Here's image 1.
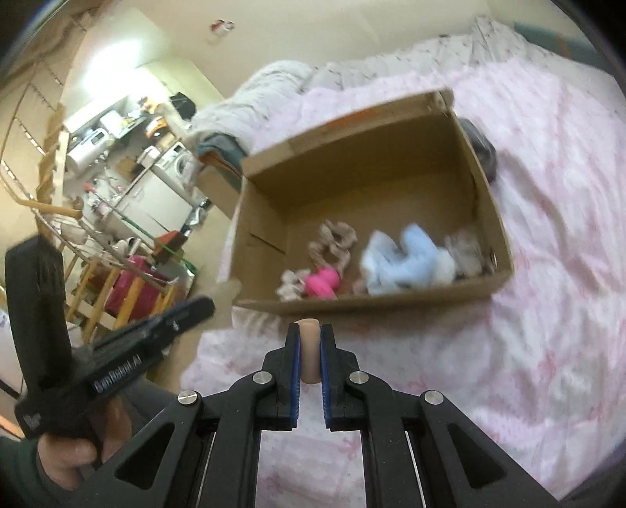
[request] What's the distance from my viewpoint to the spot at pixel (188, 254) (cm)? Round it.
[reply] 197 centimetres
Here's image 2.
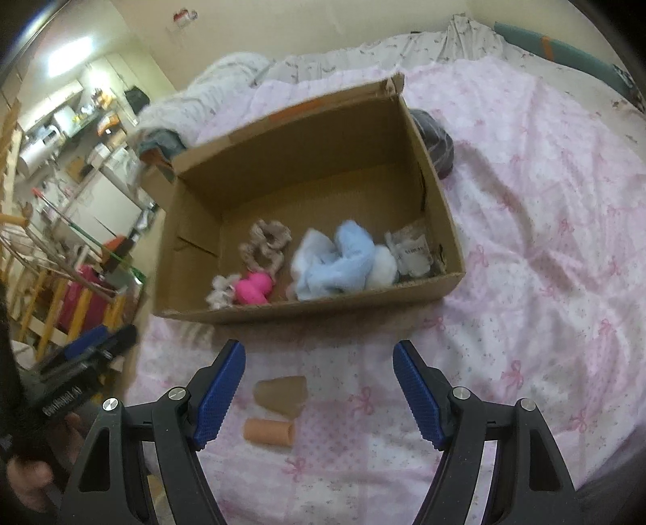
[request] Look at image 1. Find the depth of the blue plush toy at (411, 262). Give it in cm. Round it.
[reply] 20 centimetres
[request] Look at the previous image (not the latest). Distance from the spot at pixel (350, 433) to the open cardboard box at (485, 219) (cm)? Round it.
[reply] 24 centimetres
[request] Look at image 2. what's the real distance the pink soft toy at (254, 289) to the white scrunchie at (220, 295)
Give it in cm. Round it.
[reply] 5 centimetres
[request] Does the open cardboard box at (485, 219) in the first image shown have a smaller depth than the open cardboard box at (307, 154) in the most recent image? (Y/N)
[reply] Y
